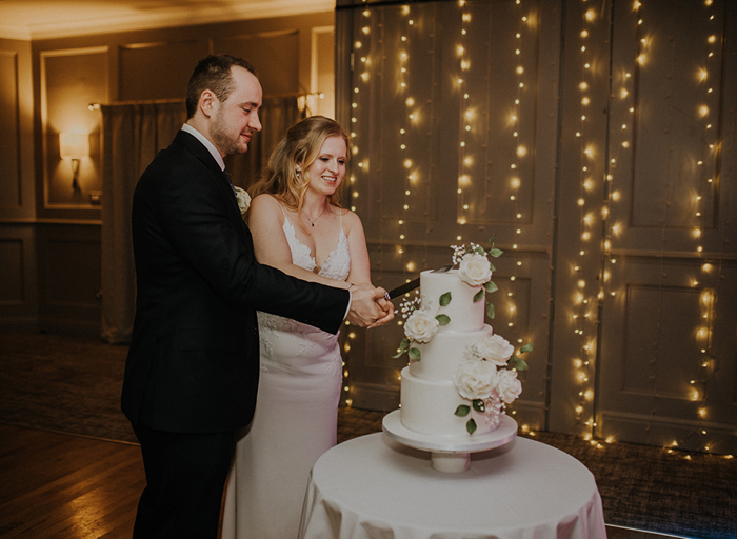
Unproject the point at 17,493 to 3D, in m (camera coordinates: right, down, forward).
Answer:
(-1.70, 1.08, 3.17)

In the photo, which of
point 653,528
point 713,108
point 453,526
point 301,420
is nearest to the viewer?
point 453,526

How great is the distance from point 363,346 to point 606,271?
1.70 m

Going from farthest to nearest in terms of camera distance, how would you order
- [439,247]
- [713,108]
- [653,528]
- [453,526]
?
[439,247] → [713,108] → [653,528] → [453,526]

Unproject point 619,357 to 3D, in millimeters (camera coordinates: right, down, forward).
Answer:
(1535, 537, 4000)

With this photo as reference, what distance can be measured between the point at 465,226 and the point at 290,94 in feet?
7.34

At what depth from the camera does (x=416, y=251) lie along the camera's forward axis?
4457 mm

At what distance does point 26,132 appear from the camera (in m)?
7.04

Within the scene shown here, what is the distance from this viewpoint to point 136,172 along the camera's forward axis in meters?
6.52

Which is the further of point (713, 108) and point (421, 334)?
point (713, 108)

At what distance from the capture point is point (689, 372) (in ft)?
12.7

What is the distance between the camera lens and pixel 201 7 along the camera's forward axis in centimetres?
605

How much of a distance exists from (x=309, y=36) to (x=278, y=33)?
1.07 ft

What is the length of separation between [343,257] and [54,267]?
5.72m

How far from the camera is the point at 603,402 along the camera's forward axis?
13.3 ft

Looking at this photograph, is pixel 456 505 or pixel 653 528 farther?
pixel 653 528

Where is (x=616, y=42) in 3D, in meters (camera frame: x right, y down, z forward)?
(1.47, -1.35, 3.89)

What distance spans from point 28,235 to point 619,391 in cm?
622

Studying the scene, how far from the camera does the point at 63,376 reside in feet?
17.6

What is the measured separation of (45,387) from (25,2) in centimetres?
373

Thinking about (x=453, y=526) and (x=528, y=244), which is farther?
(x=528, y=244)

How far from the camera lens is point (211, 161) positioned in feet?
6.13

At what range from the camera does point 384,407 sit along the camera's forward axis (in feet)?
15.0
